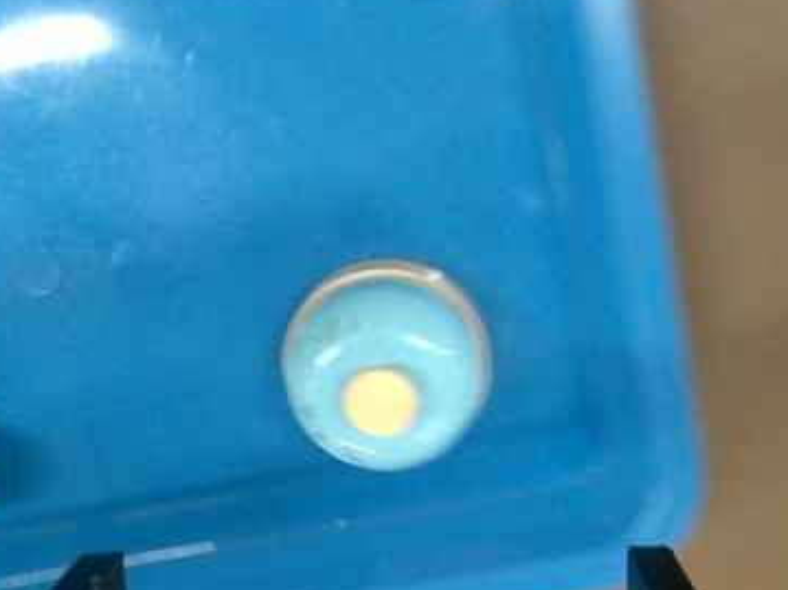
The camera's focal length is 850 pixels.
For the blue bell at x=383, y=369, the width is 6 centimetres.
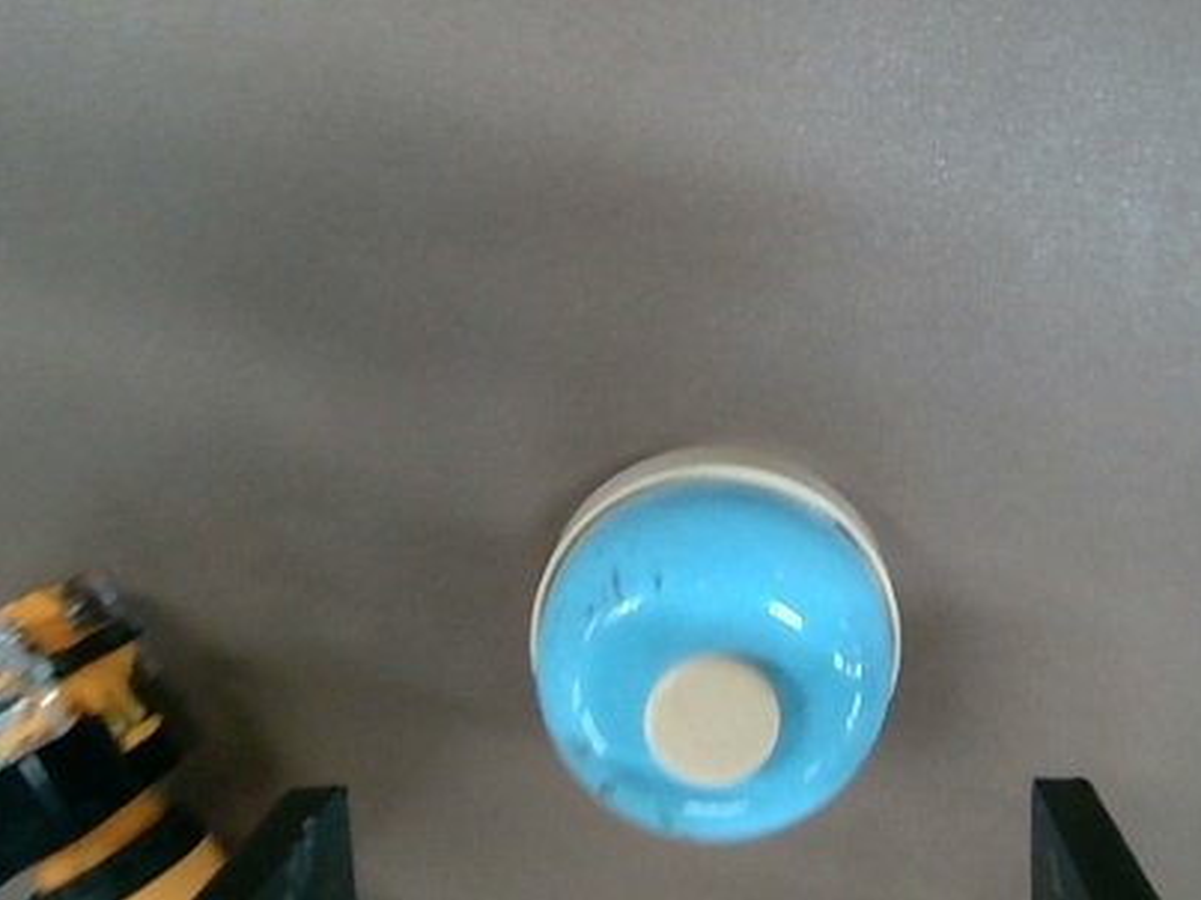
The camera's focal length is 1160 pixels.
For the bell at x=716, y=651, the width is 6 centimetres.
